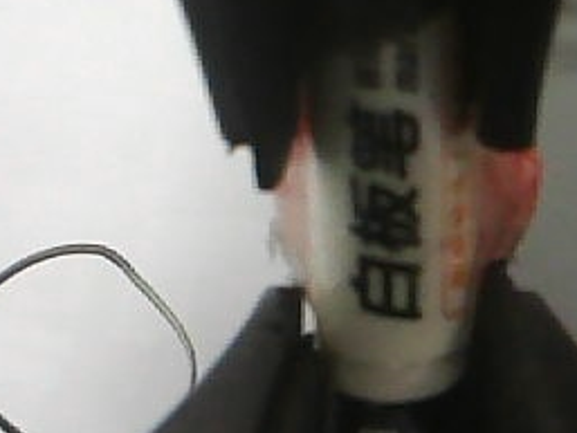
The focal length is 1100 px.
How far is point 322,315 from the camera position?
109 mm

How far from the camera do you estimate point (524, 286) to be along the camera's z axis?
3.692 ft

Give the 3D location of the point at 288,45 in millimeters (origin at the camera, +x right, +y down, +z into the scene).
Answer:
(0, -14, 93)

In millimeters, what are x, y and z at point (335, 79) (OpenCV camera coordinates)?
(4, -12, 94)

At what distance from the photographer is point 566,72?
1.194 metres

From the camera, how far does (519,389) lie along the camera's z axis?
0.097 m

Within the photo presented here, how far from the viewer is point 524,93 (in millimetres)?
93

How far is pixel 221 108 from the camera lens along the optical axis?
97mm

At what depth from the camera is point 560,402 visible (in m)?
0.092

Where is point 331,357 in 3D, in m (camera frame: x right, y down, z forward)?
(0.004, 0.014, 0.109)

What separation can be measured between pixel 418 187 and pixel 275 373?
0.021 metres

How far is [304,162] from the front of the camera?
101 mm

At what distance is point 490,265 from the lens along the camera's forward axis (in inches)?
4.47

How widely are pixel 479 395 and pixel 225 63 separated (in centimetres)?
4.3
